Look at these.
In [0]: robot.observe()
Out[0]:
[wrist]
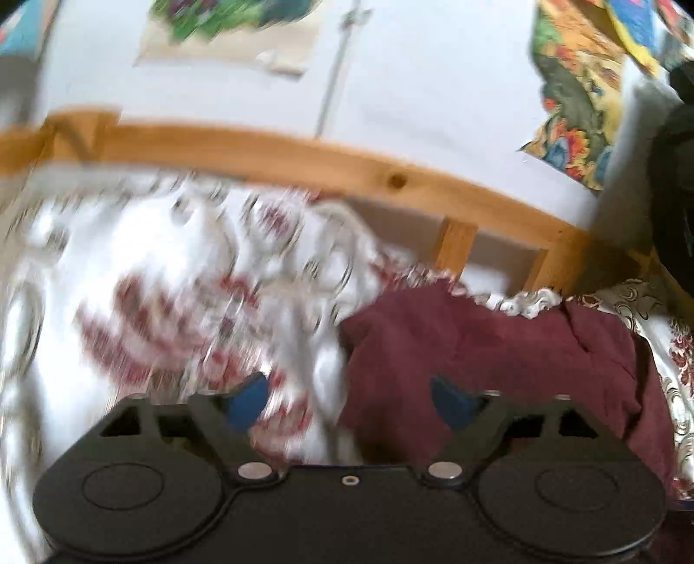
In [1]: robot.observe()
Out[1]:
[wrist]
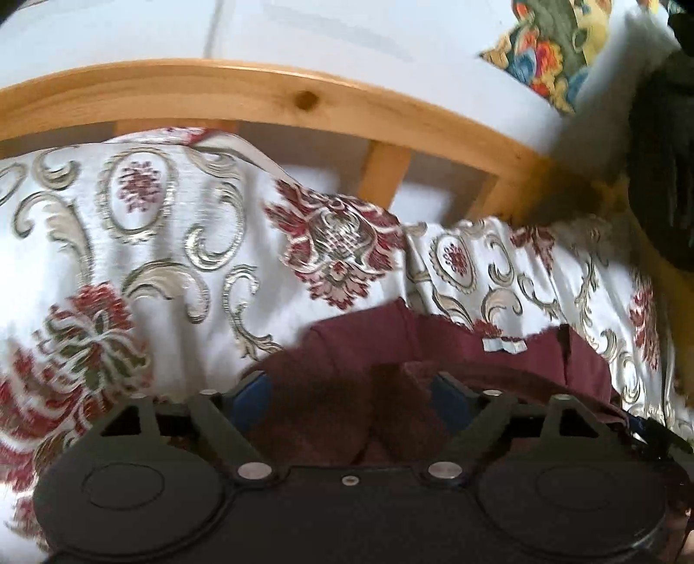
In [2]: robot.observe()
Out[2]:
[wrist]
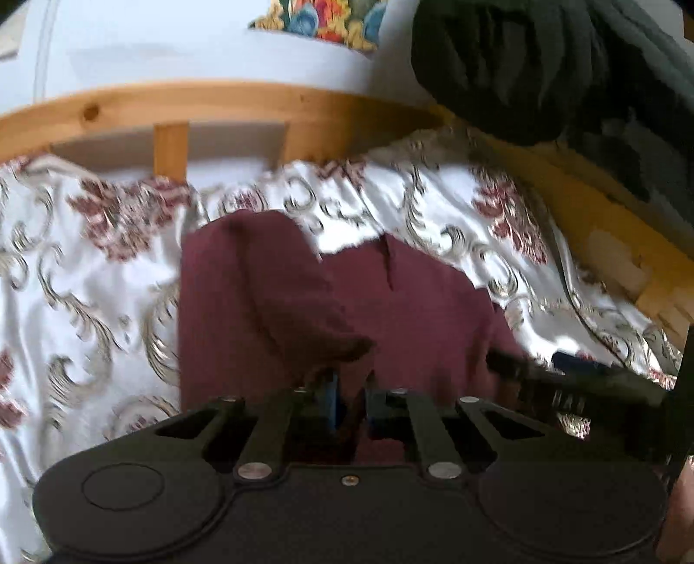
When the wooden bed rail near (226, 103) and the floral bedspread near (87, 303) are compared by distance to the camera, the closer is the floral bedspread.
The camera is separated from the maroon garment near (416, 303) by 30.6 cm.
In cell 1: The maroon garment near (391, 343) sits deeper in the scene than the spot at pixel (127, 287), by 7.9 cm.
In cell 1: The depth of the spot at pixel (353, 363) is 22.9 cm.
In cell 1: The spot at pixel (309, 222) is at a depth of 30.5 cm.
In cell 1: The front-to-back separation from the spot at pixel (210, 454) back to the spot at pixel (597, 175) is 45.3 cm.
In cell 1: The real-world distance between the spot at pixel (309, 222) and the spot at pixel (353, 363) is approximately 14.7 cm.
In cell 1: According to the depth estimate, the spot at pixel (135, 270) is 18.1 cm from the camera.
